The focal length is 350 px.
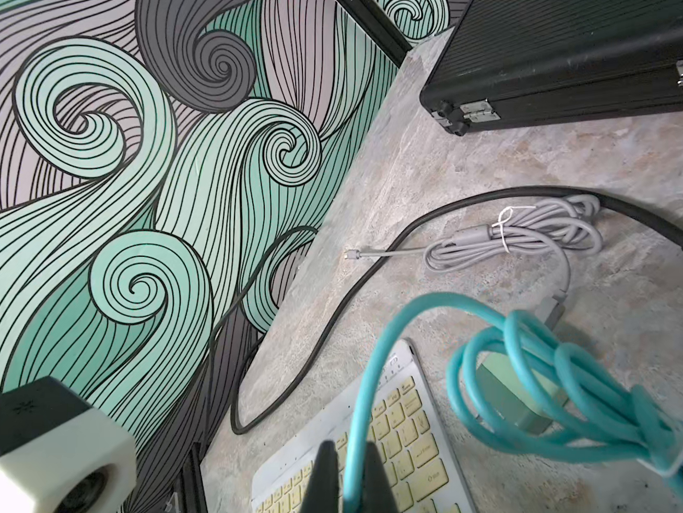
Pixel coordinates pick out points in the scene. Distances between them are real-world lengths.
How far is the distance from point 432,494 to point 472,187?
244mm

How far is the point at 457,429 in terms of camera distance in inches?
9.55

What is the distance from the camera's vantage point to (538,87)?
26.0cm

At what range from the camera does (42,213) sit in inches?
17.56

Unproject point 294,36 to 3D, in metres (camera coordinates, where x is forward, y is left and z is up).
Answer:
(0.566, 0.075, 0.326)

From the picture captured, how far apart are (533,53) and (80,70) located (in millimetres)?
510

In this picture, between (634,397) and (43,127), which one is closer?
(634,397)

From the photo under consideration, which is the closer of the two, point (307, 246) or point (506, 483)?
point (506, 483)

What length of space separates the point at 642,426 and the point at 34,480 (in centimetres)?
16.5

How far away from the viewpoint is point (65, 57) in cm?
43.7

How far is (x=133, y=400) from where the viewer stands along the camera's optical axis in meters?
0.523

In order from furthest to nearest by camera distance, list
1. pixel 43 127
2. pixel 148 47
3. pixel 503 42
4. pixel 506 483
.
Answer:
pixel 148 47
pixel 43 127
pixel 503 42
pixel 506 483

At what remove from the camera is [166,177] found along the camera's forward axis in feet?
1.665

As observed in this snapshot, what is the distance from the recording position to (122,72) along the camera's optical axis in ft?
1.533

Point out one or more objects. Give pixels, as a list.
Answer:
- teal cable (381, 354)

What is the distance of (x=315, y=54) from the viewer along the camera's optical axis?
1.921ft

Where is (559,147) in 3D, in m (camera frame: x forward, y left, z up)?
(0.282, -0.174, 0.081)

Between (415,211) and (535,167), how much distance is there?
129 millimetres
